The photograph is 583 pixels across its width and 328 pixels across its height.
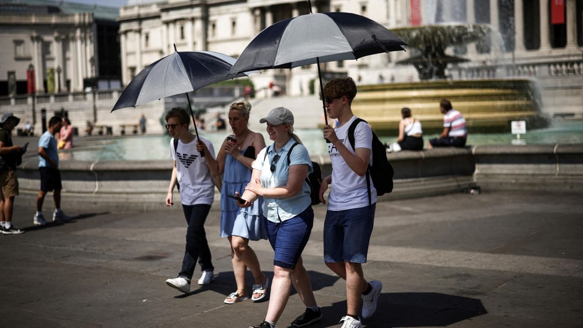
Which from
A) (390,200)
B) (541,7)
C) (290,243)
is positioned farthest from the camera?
(541,7)

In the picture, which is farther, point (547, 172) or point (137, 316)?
point (547, 172)

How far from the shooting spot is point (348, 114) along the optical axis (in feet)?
19.0

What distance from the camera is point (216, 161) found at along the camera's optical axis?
7.37 m

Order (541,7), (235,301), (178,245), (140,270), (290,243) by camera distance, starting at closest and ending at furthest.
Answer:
(290,243)
(235,301)
(140,270)
(178,245)
(541,7)

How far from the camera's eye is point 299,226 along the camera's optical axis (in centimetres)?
578

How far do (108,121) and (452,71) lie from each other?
33949 millimetres

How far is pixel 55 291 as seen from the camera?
765cm

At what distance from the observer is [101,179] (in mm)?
13742

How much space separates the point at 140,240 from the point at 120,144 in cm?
1932

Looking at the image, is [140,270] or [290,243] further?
[140,270]

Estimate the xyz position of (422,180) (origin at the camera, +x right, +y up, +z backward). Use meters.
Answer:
(2.49, -0.32, -13.55)

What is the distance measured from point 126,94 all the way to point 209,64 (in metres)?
0.92

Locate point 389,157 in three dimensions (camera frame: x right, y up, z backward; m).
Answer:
(1.75, 0.11, -12.72)

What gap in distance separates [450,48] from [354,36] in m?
49.6

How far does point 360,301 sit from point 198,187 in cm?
250

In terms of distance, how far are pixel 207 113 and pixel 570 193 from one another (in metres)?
48.3

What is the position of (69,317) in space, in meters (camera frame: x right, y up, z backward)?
(-2.06, -1.43, -6.63)

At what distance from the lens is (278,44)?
5.80m

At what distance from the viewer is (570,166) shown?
43.6 feet

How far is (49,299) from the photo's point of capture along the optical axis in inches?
288

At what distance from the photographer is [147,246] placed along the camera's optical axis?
9992mm
